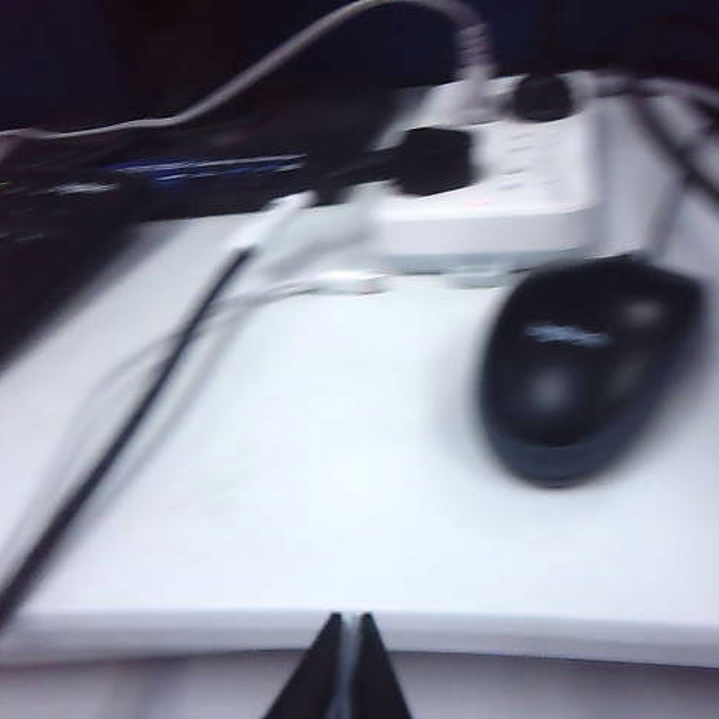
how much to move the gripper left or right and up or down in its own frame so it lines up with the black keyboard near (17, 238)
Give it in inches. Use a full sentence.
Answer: Aligning the claw with the black keyboard near (17, 238) in the tool frame takes 6.4 in left and 1.1 in down.
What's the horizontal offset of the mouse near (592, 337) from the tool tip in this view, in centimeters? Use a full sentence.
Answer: The horizontal offset in the image from the tool tip to the mouse near (592, 337) is 5.5 cm right.
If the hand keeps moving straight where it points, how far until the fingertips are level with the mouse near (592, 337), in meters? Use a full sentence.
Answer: The forward distance from the fingertips along the tool axis to the mouse near (592, 337) is 0.099 m.
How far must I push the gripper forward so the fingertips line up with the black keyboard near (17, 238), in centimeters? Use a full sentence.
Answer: Projected onto the approach axis, the distance from the fingertips to the black keyboard near (17, 238) comes to 20.8 cm.
